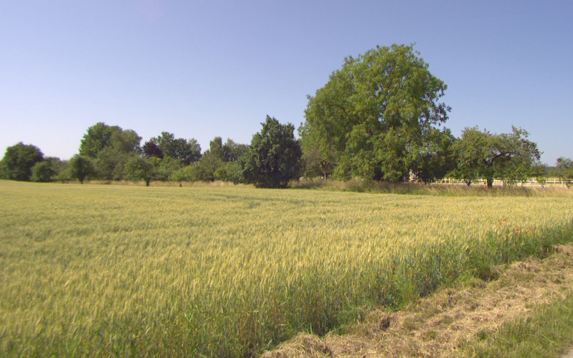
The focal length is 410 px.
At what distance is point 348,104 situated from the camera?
1638 inches

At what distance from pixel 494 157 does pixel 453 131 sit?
189 inches

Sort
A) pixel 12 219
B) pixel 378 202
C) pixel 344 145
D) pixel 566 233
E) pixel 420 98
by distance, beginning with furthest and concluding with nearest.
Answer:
pixel 344 145 → pixel 420 98 → pixel 378 202 → pixel 12 219 → pixel 566 233

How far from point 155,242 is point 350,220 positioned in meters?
5.11

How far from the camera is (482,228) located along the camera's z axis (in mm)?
7704

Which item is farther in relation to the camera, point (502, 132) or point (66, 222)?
point (502, 132)

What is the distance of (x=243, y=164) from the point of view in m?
43.3

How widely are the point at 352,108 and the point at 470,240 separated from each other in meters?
42.9

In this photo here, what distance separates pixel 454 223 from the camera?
31.6 feet

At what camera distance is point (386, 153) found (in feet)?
122

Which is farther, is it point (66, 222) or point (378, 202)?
point (378, 202)

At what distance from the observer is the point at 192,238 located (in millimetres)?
8131

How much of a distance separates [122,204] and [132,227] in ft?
29.4

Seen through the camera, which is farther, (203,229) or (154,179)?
(154,179)

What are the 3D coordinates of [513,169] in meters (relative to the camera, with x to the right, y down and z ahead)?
(18.10, -0.73, 32.09)

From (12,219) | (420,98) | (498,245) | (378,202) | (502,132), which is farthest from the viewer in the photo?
(420,98)

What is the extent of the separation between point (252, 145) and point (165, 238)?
36.5 m

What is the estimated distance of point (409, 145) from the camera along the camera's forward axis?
135 ft

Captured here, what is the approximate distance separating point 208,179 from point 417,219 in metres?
61.2

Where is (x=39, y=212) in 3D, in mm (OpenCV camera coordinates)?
(-9004, 1164, 15187)

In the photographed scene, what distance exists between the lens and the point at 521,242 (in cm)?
773

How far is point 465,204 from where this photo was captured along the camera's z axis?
16357 mm

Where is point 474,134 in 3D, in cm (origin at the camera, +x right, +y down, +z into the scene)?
(1614, -366, 3468)
